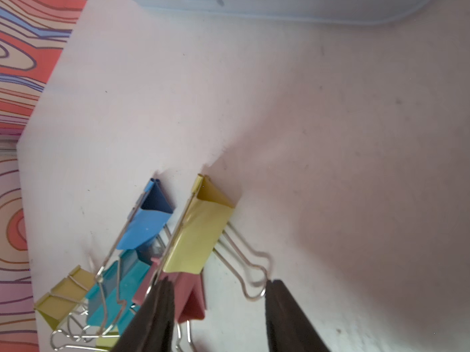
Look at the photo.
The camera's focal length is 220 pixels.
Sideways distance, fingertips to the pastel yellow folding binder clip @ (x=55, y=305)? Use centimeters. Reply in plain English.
The off-center distance of the pastel yellow folding binder clip @ (x=55, y=305) from the gripper centerline is 16.7 cm left.
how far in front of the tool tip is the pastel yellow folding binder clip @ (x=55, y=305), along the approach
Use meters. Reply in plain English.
Depth-wise, along the approach, the pastel yellow folding binder clip @ (x=55, y=305) lies in front of the fingers by 0.075 m.
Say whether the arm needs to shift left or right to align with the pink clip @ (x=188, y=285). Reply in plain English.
The pink clip @ (x=188, y=285) is positioned to the gripper's left.
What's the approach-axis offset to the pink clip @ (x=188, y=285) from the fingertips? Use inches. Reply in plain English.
Projected onto the approach axis, the distance from the fingertips to the pink clip @ (x=188, y=285) comes to 1.4 in.
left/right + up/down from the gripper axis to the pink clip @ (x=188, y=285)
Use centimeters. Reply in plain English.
The alignment correction needed for the pink clip @ (x=188, y=285) in the gripper's frame is 2.4 cm left and 4.3 cm down.
